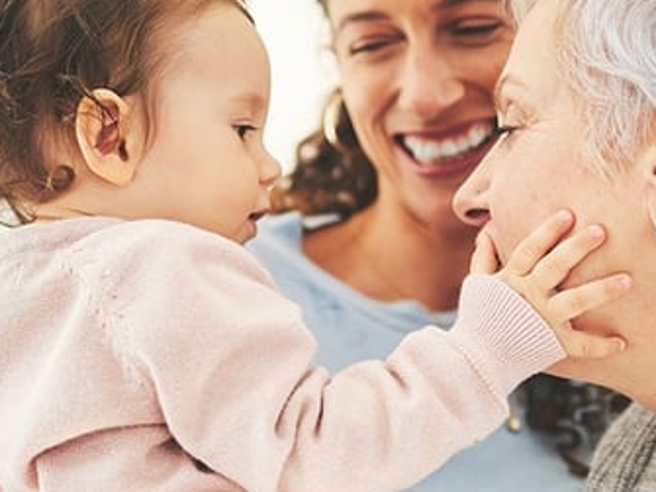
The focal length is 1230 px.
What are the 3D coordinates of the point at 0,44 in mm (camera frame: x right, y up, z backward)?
(-302, 186, -1162)

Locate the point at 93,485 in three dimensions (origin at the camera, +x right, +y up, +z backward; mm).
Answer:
(-199, -203, -1054)

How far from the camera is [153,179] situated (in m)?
1.15

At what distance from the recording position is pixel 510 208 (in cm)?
118

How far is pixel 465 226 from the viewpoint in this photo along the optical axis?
5.03 ft

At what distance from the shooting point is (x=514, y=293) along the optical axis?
1.06m

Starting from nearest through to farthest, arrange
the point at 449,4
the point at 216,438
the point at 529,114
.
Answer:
1. the point at 216,438
2. the point at 529,114
3. the point at 449,4

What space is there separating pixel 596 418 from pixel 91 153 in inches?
27.4

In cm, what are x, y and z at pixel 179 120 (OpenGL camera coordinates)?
(-14, 12, -115)

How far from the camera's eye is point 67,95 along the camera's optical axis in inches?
44.6

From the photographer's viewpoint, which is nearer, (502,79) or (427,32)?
(502,79)

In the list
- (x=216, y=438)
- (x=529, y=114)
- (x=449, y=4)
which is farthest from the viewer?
(x=449, y=4)

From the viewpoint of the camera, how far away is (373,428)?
1.00 metres

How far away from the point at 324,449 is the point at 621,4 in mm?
493

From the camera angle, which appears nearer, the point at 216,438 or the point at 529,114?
the point at 216,438

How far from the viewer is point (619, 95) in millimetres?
1128

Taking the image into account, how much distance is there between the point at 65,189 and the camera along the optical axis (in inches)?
45.7

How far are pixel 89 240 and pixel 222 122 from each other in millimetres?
178

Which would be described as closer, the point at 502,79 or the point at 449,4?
the point at 502,79

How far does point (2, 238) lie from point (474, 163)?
2.02 feet

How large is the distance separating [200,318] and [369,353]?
1.31ft

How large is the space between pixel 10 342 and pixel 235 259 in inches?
8.3

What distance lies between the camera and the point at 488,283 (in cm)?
107
